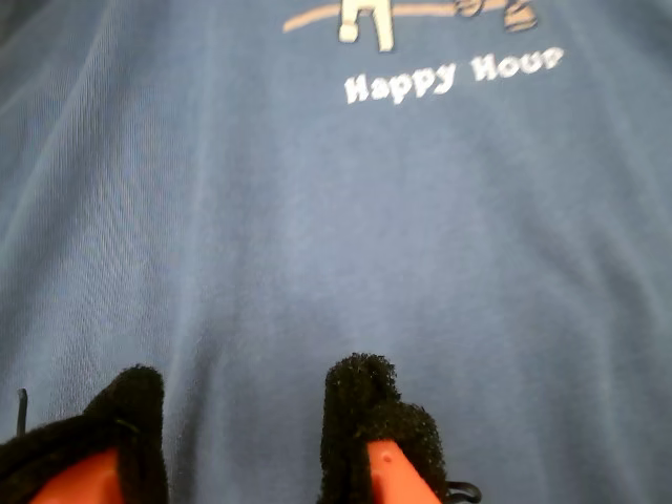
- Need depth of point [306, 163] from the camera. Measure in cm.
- 12.3 centimetres
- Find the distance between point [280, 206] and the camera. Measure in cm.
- 12.0 centimetres
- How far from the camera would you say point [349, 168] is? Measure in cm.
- 12.1 centimetres
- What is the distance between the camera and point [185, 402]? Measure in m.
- 0.108 metres
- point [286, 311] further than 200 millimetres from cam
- No
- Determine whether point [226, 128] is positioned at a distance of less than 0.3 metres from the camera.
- Yes
